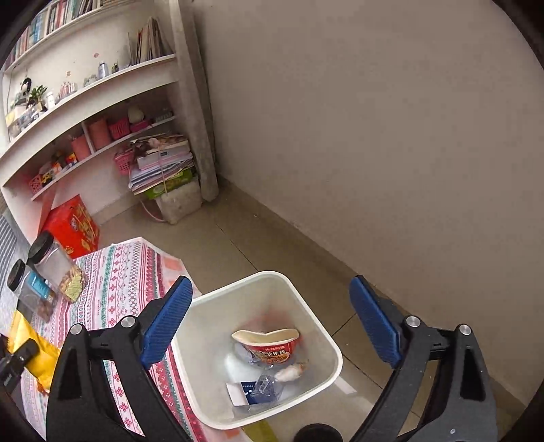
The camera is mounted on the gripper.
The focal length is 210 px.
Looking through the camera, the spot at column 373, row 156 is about 0.366 metres away.
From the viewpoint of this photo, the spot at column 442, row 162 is 0.251 metres away.
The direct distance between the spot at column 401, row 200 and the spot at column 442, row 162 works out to 0.121 metres.
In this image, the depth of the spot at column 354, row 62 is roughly 0.285 metres.
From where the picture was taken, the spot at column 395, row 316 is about 0.070 metres away.
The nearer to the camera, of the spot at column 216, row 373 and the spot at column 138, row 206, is the spot at column 216, row 373.
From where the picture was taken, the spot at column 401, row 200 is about 0.355 metres away.
